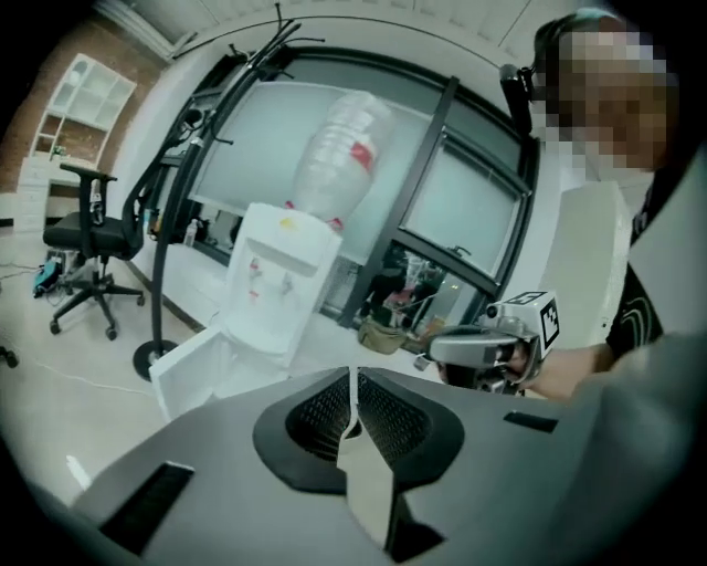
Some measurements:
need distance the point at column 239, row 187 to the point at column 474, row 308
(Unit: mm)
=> 2071 mm.
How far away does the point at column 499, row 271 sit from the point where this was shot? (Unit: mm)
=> 996 mm.
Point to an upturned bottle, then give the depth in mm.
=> column 337, row 156, 419 mm
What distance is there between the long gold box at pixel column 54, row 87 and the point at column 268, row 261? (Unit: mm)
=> I don't see any long gold box in this image.
